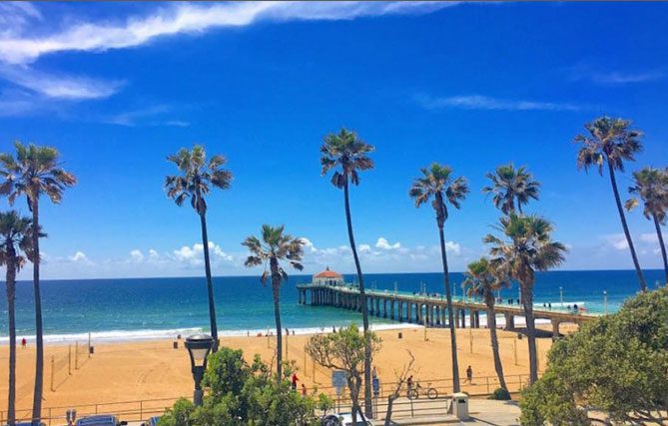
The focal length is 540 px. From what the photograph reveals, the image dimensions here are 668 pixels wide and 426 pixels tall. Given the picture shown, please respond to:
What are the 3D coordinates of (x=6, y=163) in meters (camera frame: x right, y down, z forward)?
(-12.50, -1.91, 20.59)

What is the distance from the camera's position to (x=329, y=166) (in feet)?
92.4

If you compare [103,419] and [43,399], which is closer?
[103,419]

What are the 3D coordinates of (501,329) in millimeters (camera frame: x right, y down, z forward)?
(20445, 14239, 65750)

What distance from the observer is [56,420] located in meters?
26.0

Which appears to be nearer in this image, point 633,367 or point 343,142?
point 633,367

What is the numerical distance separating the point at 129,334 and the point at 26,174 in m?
58.1

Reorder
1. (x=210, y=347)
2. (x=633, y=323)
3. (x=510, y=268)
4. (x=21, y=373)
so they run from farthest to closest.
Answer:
(x=21, y=373)
(x=510, y=268)
(x=633, y=323)
(x=210, y=347)

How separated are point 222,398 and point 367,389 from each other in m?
14.3

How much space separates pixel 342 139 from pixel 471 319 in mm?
48342

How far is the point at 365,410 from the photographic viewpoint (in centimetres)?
2236

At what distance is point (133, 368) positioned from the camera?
138ft

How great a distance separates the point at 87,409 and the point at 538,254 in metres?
24.7

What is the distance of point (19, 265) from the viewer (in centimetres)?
2141

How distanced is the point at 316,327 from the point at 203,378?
228 ft

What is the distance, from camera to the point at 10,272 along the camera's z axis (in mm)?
21172

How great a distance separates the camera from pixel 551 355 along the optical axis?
552 inches

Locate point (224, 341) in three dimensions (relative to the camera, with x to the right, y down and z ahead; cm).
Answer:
(-1180, 1383, 5794)

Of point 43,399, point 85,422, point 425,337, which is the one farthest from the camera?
point 425,337

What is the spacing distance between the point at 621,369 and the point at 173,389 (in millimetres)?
29461

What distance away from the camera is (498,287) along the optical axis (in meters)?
28.4

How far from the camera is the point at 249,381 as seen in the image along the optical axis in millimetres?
10180

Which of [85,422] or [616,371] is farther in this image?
[85,422]
